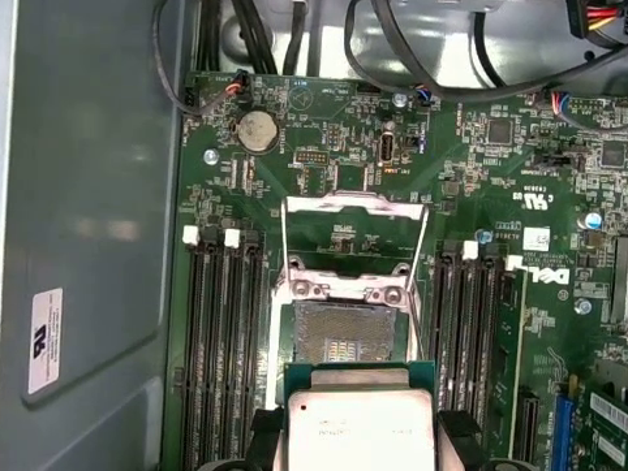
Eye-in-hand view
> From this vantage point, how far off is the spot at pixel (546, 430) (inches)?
Approximately 10.2 inches.
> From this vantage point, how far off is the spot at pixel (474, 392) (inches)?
Approximately 10.2 inches.
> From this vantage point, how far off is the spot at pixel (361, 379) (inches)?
Approximately 5.9 inches.
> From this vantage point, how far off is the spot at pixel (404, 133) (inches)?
Approximately 10.3 inches.
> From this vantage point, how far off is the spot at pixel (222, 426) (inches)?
Approximately 10.6 inches.
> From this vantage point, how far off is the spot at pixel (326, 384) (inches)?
Approximately 5.8 inches.
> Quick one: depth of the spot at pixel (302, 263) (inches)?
I'd estimate 10.4 inches.
